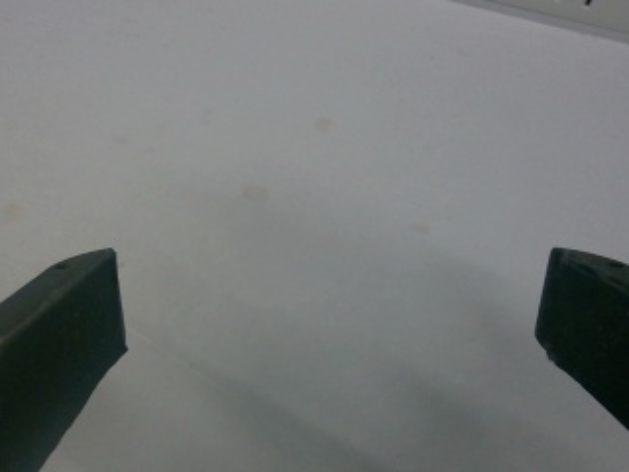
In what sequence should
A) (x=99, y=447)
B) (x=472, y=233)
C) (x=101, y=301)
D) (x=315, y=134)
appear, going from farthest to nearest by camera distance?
1. (x=315, y=134)
2. (x=472, y=233)
3. (x=99, y=447)
4. (x=101, y=301)

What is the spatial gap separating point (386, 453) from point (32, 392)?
3.41 inches

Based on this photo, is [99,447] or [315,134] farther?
[315,134]

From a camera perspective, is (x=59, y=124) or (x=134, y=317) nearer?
(x=134, y=317)

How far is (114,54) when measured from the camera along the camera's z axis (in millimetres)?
194

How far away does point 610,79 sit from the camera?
190mm

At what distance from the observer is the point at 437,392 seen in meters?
0.12

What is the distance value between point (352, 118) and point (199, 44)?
3.38 inches

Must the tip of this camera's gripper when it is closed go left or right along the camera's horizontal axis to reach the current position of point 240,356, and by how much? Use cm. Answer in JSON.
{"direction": "left", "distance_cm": 2.3}

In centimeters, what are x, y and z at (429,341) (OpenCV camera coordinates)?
(3.4, 3.1, 12.8)

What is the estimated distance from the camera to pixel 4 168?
158 mm

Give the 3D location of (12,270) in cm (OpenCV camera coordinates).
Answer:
(-10.1, 1.1, 13.6)

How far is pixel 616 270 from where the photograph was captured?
0.08 m

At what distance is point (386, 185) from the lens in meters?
0.16

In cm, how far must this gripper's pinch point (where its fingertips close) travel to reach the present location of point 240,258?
3.8

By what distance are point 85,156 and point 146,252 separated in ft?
0.18

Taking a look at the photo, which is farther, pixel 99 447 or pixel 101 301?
pixel 99 447

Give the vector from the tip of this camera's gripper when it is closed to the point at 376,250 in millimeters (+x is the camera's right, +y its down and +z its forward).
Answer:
(19, -1, 31)

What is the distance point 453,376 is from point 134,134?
14.5cm

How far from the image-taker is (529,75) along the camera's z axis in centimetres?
19.1

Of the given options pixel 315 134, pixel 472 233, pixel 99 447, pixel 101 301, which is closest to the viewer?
pixel 101 301

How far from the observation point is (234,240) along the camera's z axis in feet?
0.47

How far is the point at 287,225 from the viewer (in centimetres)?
14.8

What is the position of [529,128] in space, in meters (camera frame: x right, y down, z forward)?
(0.085, -0.043, 0.174)

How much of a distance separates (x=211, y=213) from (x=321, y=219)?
39 mm

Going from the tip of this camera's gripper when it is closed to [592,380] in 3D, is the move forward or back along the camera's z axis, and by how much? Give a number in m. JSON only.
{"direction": "back", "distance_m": 0.031}

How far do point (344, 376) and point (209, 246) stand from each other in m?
0.06
